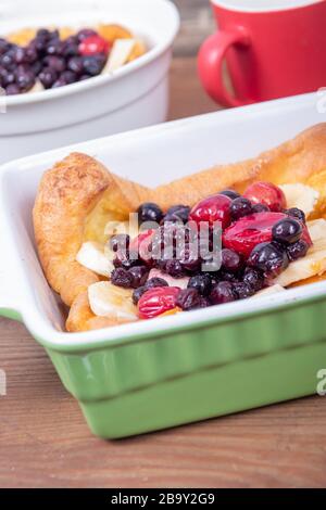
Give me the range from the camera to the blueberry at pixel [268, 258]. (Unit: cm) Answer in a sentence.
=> The distance between the lens and the blueberry at pixel [268, 258] is 66.2 cm.
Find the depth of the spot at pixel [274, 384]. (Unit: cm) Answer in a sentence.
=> Measured from the camera, the spot at pixel [274, 384] is 65.7 cm away.
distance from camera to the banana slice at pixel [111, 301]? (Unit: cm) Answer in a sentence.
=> Relative to the camera, the banana slice at pixel [111, 301] sits at a depth of 67.6 cm.
